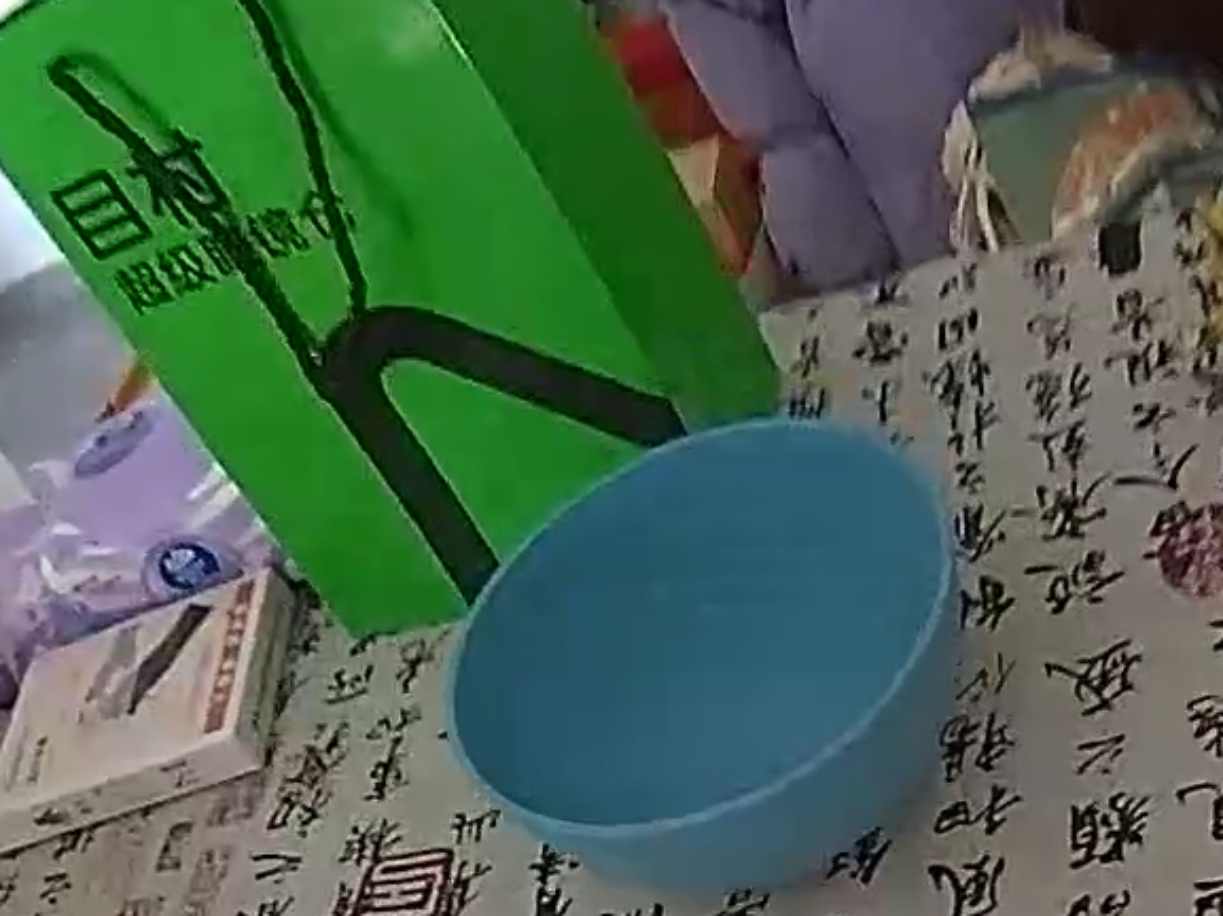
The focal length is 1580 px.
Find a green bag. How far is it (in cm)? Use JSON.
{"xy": [325, 128], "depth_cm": 44.3}
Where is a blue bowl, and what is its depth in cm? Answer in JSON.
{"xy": [702, 681], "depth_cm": 47.5}
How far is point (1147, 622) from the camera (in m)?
0.416
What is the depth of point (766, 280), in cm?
111.5
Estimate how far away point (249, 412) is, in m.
0.540
